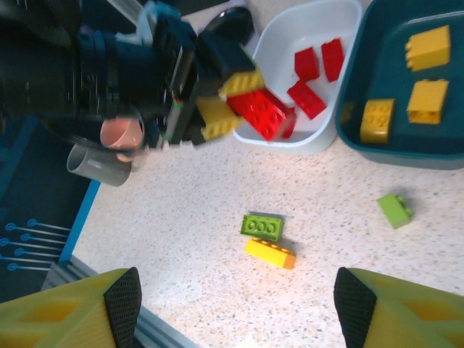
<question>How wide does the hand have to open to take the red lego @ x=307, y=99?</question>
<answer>For the red lego @ x=307, y=99, the width is 3.1 centimetres.</answer>
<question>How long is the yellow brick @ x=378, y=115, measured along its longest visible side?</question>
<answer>Lengthwise, the yellow brick @ x=378, y=115 comes in at around 5.9 centimetres.</answer>
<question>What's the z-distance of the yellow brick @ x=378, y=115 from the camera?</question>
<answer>Measured from the camera, the yellow brick @ x=378, y=115 is 36.5 centimetres away.</answer>
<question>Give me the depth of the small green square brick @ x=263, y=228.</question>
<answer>The depth of the small green square brick @ x=263, y=228 is 41.7 centimetres.</answer>
